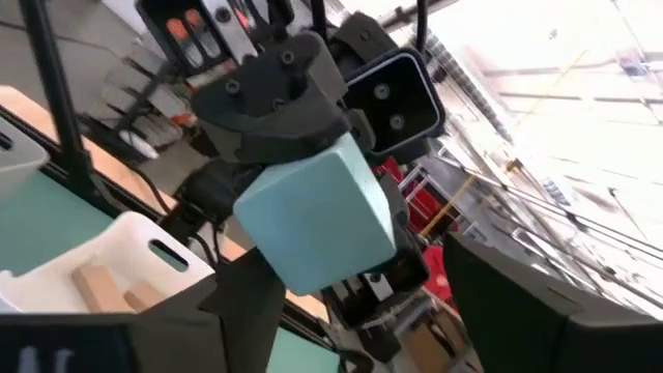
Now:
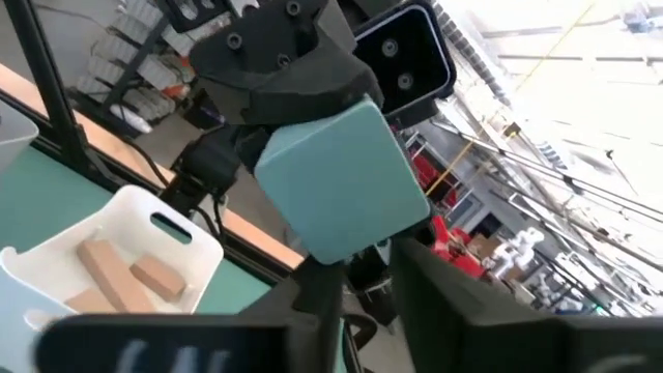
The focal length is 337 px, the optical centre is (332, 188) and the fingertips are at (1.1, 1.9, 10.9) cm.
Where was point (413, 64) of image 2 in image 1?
[404, 106]
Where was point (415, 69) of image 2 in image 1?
[406, 111]
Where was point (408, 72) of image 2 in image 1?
[400, 113]
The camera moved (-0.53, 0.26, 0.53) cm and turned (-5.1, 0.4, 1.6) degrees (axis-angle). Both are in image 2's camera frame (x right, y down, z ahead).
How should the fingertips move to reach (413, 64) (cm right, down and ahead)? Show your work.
Same point in image 1: (404, 106)
Lens distortion: small, but there's too little parallax to triangulate reliably
Depth by eye: about 16.1 cm
Right of the camera = (x - centre x) * depth / focal length = (413 - 332) * 16.1 / 337 = 3.9 cm
Down from the camera = (y - centre y) * depth / focal length = (64 - 188) * 16.1 / 337 = -5.9 cm
From the fingertips = (right, down, depth) - fingertips = (3.9, -5.9, 16.1) - (1.1, 1.9, 10.9) = (2.8, -7.8, 5.2) cm
Between the fingers? no
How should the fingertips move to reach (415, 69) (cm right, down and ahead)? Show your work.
Same point in image 1: (406, 111)
Lens distortion: small, but there's too little parallax to triangulate reliably
Depth by eye: about 16.2 cm
Right of the camera = (x - centre x) * depth / focal length = (415 - 332) * 16.2 / 337 = 4.0 cm
Down from the camera = (y - centre y) * depth / focal length = (69 - 188) * 16.2 / 337 = -5.7 cm
From the fingertips = (right, down, depth) - fingertips = (4.0, -5.7, 16.2) - (1.1, 1.9, 10.9) = (2.9, -7.6, 5.3) cm
Between the fingers? no
